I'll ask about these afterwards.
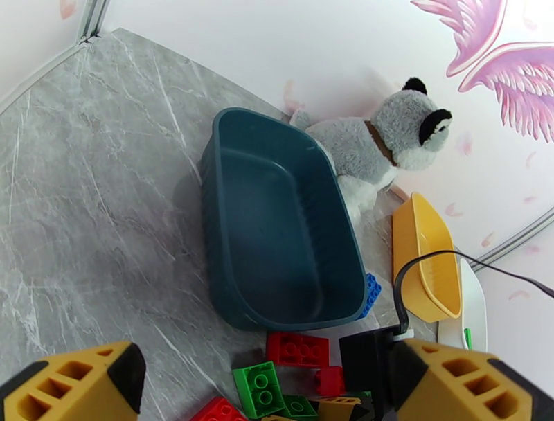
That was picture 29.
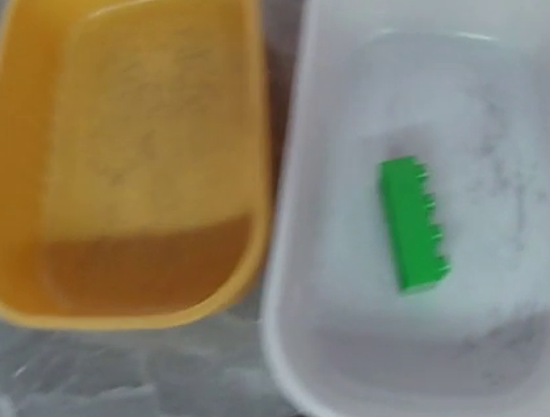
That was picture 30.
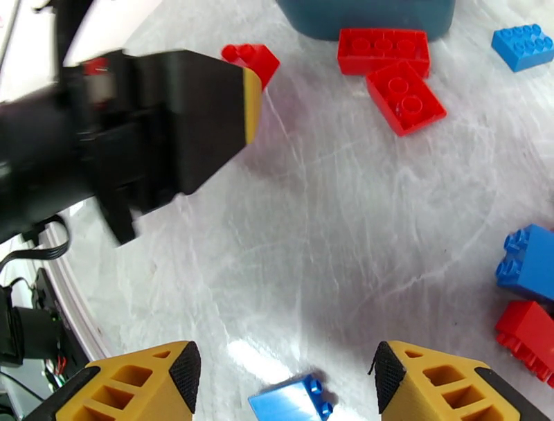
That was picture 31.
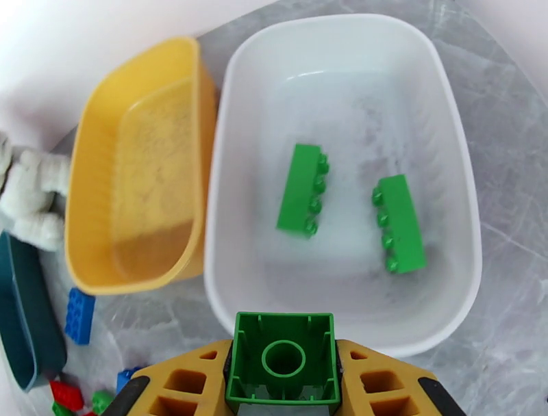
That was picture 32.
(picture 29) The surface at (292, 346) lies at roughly twenty-six centimetres from the camera.
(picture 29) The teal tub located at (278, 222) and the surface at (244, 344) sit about fifteen centimetres from each other.
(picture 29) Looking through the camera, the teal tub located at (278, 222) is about thirty-five centimetres away.
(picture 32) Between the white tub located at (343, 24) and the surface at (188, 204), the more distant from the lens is the surface at (188, 204).
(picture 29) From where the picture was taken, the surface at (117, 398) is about seven centimetres away.
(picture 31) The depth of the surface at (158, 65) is nine centimetres.
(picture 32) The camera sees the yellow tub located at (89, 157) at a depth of twenty-six centimetres.
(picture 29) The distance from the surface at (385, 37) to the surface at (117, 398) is fifty-one centimetres.
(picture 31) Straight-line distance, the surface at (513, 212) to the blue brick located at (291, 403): seventeen centimetres.
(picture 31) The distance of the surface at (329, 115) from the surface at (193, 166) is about eleven centimetres.
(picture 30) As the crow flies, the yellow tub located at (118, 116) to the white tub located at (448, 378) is twenty-five centimetres.
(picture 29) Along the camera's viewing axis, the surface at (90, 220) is twenty-three centimetres out.
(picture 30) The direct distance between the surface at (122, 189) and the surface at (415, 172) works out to seventeen centimetres.
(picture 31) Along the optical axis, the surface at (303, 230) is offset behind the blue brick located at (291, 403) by four centimetres.
